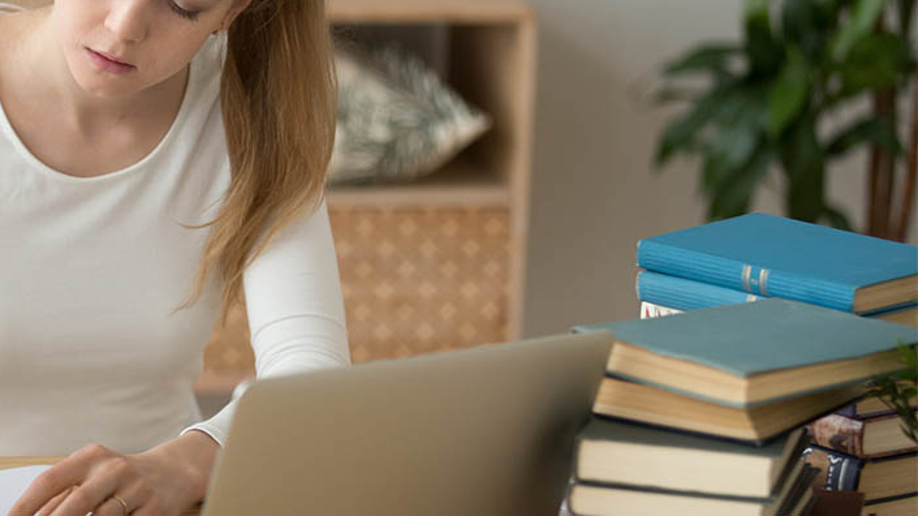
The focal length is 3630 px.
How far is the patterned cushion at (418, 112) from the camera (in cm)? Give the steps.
Edge pixels: (336, 120), (490, 120)
Real size: about 18.9 cm
Apparent size = 490 - 336 = 154 px
Distance = focal length * real size / apparent size = 3630 * 18.9 / 154 = 445.5 cm
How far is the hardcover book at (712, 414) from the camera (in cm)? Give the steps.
Edge pixels: (597, 391), (863, 398)
Real size: about 20.9 cm
Apparent size = sqrt((863 - 597)^2 + (398 - 391)^2) = 266 px
Distance = focal length * real size / apparent size = 3630 * 20.9 / 266 = 285.2 cm
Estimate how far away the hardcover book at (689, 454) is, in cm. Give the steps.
Edge pixels: (575, 448), (798, 458)
Real size: about 17.4 cm
Apparent size = sqrt((798 - 575)^2 + (458 - 448)^2) = 223 px
Distance = focal length * real size / apparent size = 3630 * 17.4 / 223 = 283.2 cm
